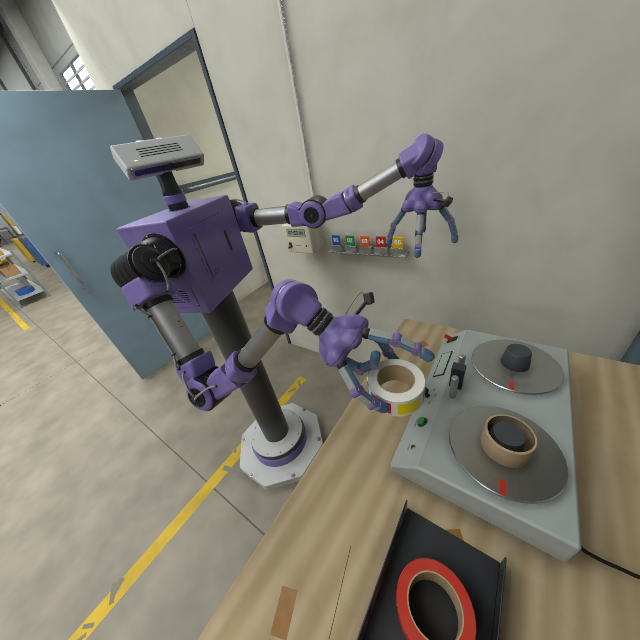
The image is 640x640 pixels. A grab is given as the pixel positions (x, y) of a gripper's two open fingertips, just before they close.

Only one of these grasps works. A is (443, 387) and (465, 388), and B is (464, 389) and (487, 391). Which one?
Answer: A

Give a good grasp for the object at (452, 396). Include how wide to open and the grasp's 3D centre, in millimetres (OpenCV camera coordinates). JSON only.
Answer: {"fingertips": [[443, 385], [464, 387]], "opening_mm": 45, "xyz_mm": [324, 161, 634]}

